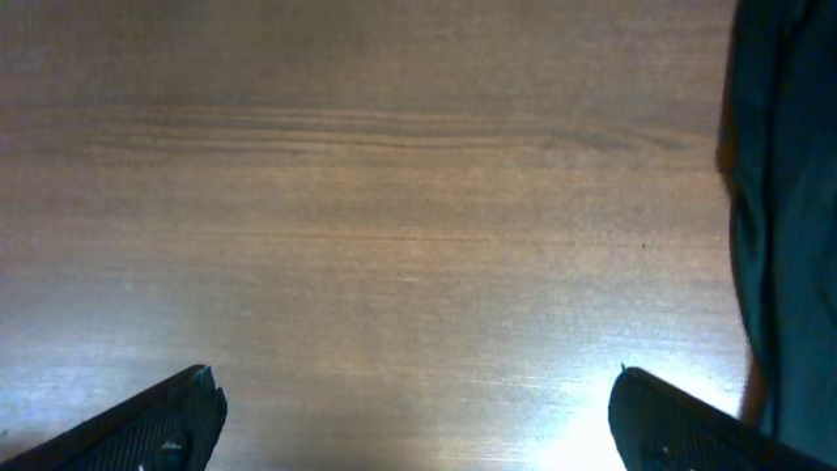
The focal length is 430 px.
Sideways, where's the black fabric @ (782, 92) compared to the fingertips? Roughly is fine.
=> Probably 26 cm to the right.
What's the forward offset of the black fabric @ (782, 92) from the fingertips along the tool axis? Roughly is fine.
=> Around 24 cm to go.
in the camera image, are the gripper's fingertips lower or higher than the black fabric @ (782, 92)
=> In the camera image, the gripper's fingertips appear lower than the black fabric @ (782, 92).
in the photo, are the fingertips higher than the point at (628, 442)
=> Yes.
